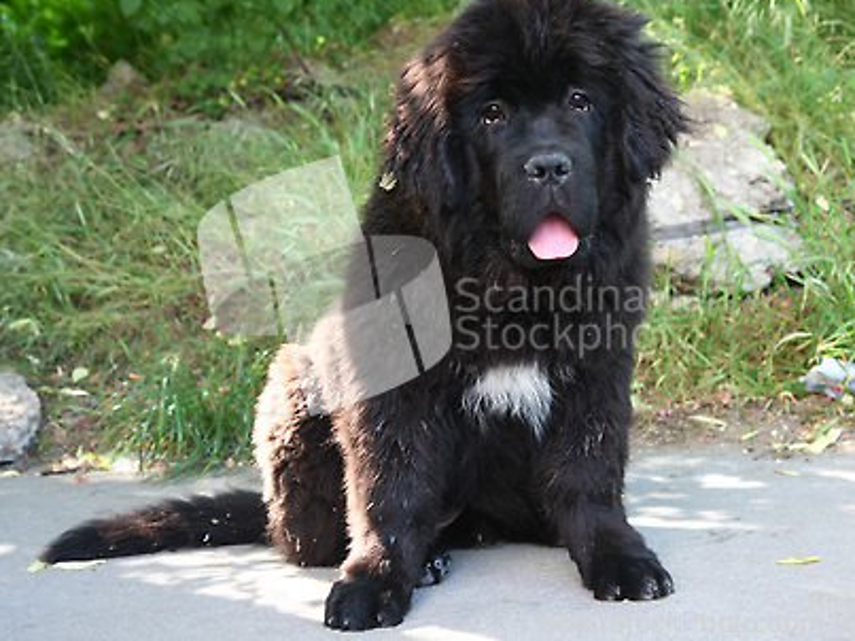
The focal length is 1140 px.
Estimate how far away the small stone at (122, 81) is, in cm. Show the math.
Endpoints: (134, 67), (105, 101)
True span ~ 23.5 cm
Apparent span = sqrt((134 - 105)**2 + (101 - 67)**2) = 45 px
Depth = focal length * true span / apparent span = 1140 * 23.5 / 45 = 595.3 cm
